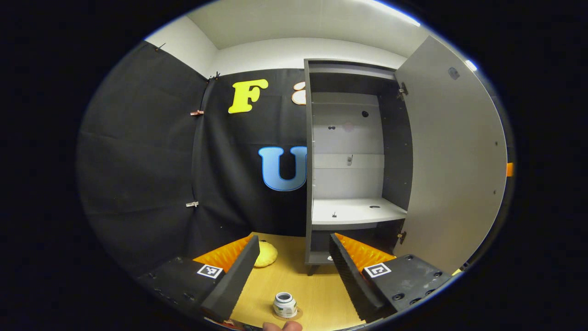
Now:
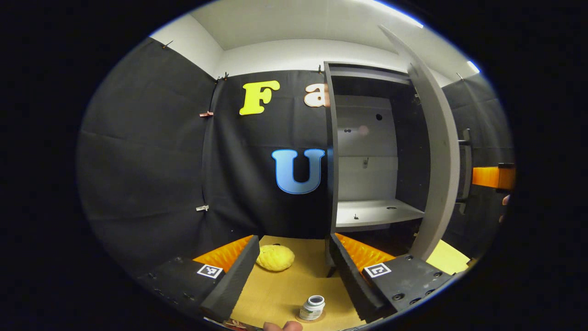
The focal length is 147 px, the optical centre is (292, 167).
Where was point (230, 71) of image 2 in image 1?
[222, 70]
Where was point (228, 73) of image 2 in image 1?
[220, 72]
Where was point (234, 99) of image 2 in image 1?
[223, 98]
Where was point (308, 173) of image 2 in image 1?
[295, 170]
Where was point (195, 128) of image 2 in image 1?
[186, 127]
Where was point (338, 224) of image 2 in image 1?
[314, 222]
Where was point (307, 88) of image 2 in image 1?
[295, 86]
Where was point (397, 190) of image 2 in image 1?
[383, 188]
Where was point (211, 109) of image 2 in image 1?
[202, 108]
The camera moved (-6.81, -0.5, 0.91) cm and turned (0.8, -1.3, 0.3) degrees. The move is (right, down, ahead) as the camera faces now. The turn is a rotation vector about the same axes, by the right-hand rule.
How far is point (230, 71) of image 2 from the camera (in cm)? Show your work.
Match in image 1: (222, 70)
Lens distortion: too large to triangulate
Depth by eye ≈ 99.7 cm
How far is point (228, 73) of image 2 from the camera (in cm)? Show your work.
Match in image 1: (220, 72)
Lens distortion: too large to triangulate
Depth by eye ≈ 99.8 cm
